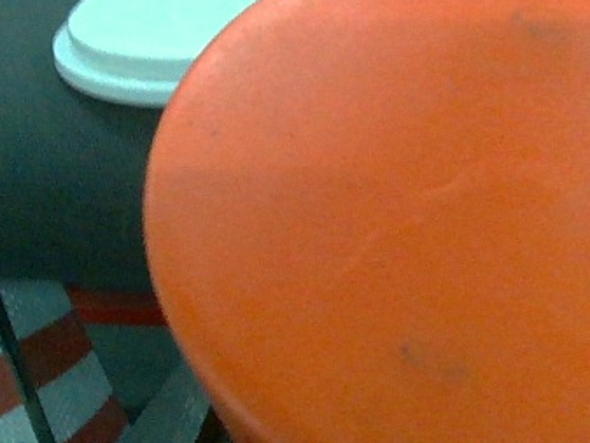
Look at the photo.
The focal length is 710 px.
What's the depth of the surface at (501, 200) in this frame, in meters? Approximately 0.060 m.
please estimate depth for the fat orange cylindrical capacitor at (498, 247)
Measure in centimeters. 6.0 cm or so.
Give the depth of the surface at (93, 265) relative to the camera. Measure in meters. 0.289 m.
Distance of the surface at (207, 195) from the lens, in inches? I'd say 2.4 in.
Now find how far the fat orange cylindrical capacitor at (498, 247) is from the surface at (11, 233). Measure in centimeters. About 26.0 cm apart.
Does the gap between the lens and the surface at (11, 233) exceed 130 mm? yes
